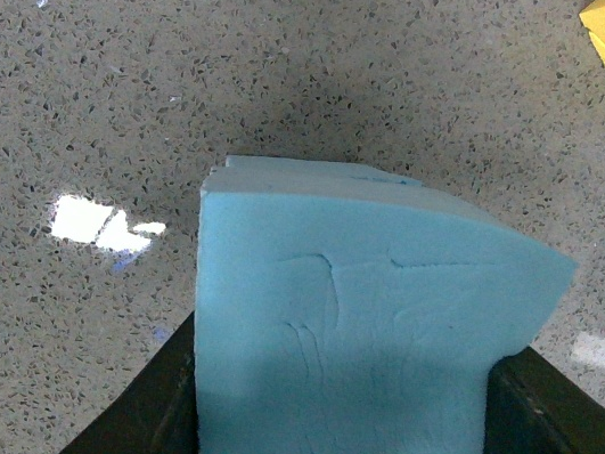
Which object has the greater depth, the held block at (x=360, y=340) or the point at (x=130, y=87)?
The point at (x=130, y=87)
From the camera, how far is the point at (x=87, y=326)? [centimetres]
Approx. 18.5 centimetres
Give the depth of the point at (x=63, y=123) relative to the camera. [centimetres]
Approx. 16.9 centimetres
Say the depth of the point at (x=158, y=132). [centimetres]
Approx. 17.7 centimetres
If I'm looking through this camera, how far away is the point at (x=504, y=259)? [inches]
Approx. 2.9 inches
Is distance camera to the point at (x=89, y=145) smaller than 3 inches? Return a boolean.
False
